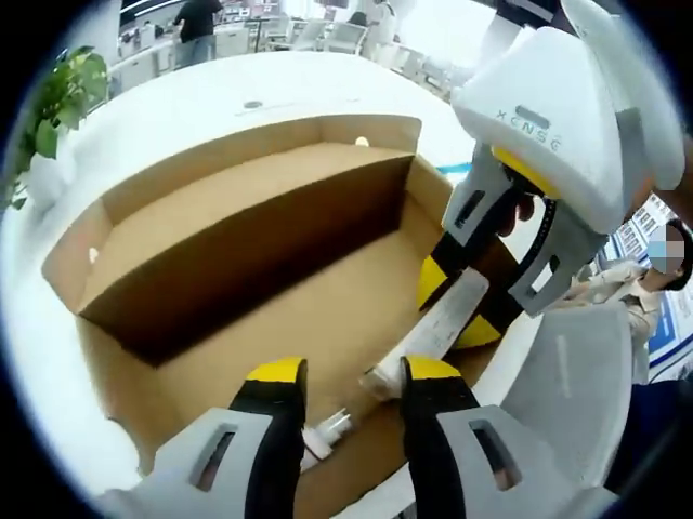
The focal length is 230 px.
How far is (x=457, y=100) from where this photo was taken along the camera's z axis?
1.95 inches

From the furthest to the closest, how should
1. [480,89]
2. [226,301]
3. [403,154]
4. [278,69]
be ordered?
[278,69] → [403,154] → [226,301] → [480,89]

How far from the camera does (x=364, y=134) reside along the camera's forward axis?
23.1 centimetres

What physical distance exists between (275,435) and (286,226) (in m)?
0.128

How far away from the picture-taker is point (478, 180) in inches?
4.29

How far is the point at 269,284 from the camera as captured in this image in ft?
0.598

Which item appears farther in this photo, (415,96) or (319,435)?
(415,96)

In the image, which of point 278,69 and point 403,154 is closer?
point 403,154

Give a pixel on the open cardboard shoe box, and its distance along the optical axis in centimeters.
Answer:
(249, 135), 21.6 centimeters

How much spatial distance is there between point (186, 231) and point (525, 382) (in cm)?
37.2

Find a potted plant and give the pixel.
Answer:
[60, 97]

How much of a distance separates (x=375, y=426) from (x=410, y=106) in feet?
2.174

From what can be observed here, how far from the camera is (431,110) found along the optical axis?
1.770 ft

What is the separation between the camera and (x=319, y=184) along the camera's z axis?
0.144 meters

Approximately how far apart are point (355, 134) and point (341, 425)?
0.283 meters

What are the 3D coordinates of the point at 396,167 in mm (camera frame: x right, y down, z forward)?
(36, -79, 187)

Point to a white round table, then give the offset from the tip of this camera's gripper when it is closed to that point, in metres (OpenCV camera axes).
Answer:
[206,92], offset (-0.338, -0.428, 0.209)

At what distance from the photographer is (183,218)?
0.376ft

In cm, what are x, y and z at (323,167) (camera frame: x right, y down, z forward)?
(-2.4, -6.9, 16.2)

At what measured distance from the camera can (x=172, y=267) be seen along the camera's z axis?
10.0 cm

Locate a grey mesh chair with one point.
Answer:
(574, 378)

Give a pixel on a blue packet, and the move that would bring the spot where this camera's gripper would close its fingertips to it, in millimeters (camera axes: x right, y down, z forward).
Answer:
(460,169), offset (166, -188, 185)
